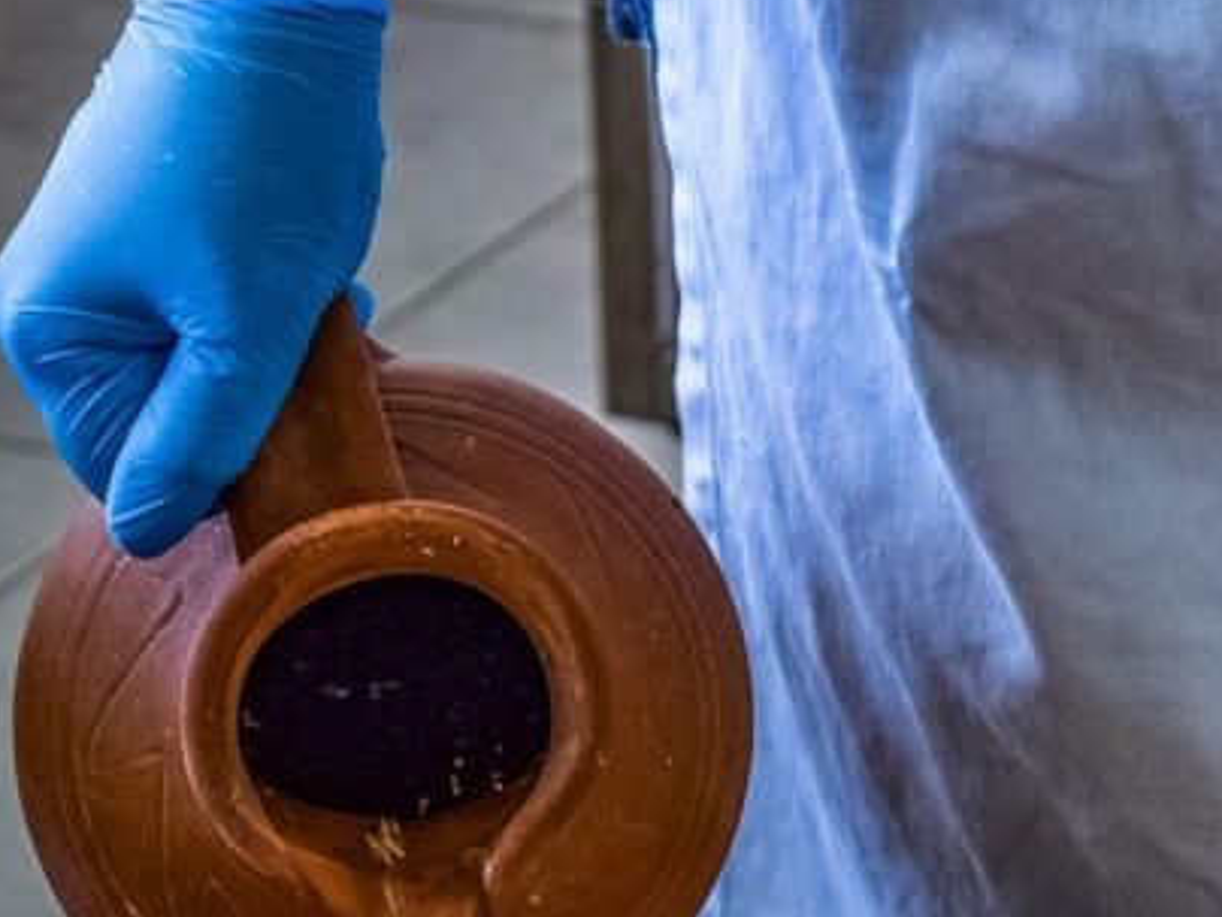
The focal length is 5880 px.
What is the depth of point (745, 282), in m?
1.667
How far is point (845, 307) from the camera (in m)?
1.628
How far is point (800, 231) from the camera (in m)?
1.632
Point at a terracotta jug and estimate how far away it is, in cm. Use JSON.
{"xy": [385, 718], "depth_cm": 149.7}
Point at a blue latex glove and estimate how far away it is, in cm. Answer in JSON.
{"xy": [192, 240], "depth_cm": 147.2}
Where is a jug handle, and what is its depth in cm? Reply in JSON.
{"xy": [319, 440], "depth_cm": 149.8}
